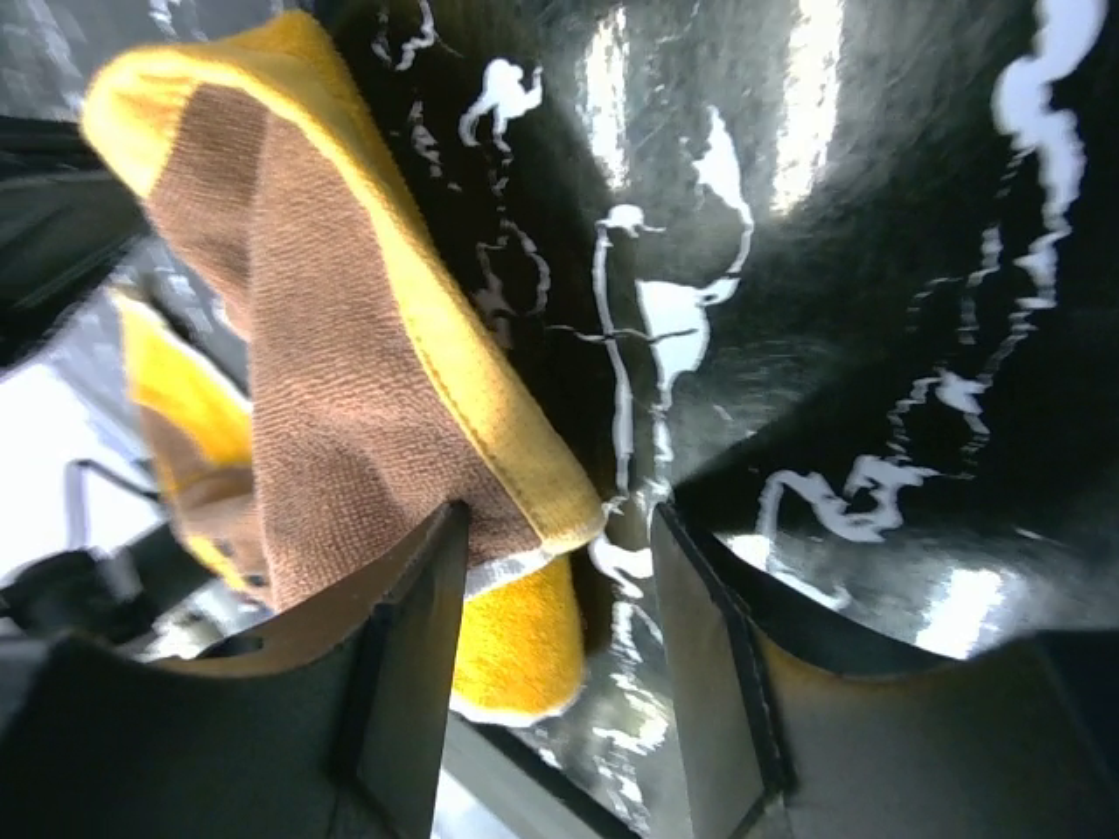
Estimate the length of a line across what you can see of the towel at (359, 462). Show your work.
True span: about 17.1 cm
Edge pixels: (121, 58), (511, 721)
Span in pixels = sqrt((511 - 121)^2 + (721 - 58)^2) = 769 px
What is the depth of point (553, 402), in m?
0.155
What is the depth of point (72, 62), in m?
0.226
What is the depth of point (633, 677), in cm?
20.7
